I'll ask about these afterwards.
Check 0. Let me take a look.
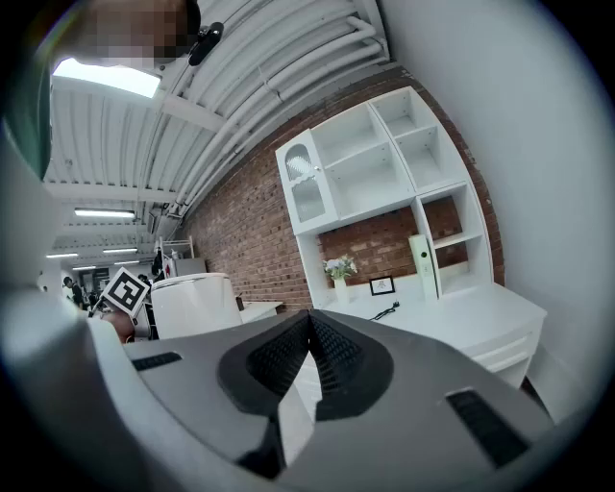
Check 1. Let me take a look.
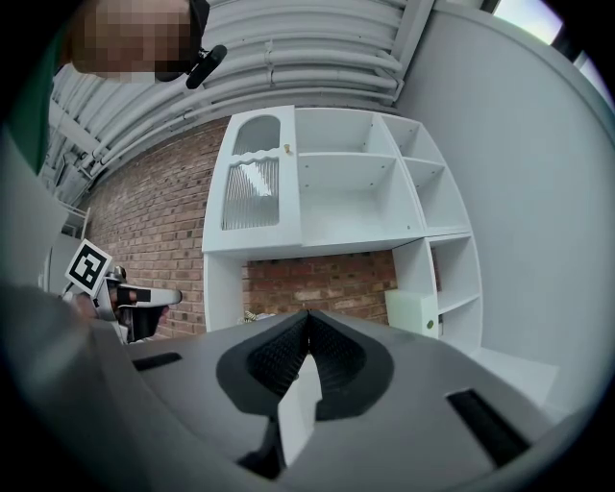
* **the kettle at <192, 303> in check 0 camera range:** 150 mm.
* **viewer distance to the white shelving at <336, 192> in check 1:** 705 mm.
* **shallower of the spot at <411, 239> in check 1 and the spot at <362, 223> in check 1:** The spot at <411, 239> in check 1.
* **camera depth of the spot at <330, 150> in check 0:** 1018 mm.
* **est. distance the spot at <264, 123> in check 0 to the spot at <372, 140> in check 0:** 1237 mm.
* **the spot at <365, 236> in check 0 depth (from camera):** 1012 mm.
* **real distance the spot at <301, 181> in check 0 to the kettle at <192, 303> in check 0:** 863 mm.
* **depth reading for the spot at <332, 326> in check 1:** 78 mm.
